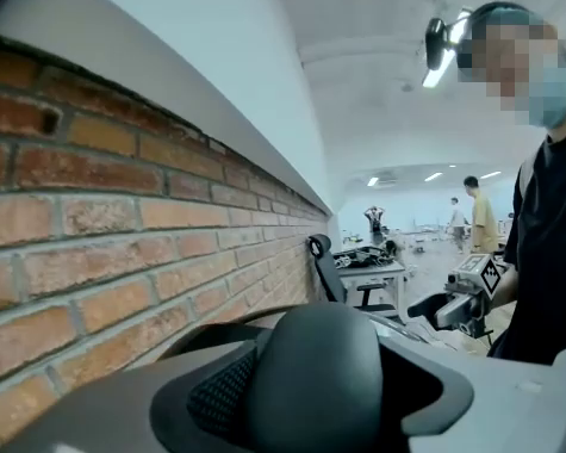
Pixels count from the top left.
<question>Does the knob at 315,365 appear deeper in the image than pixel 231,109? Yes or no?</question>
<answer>No.</answer>
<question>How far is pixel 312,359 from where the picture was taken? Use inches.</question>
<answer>3 inches.</answer>
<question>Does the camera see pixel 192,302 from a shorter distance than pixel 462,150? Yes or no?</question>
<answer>Yes.</answer>
